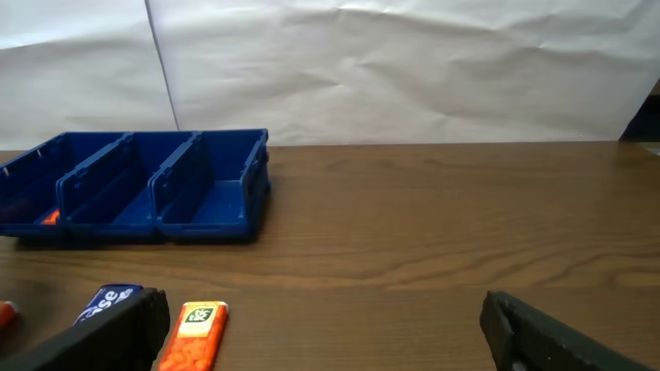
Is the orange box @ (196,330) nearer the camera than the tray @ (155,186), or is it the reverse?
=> The orange box.
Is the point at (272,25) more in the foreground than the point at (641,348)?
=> No.
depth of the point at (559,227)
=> ~39.1 centimetres.
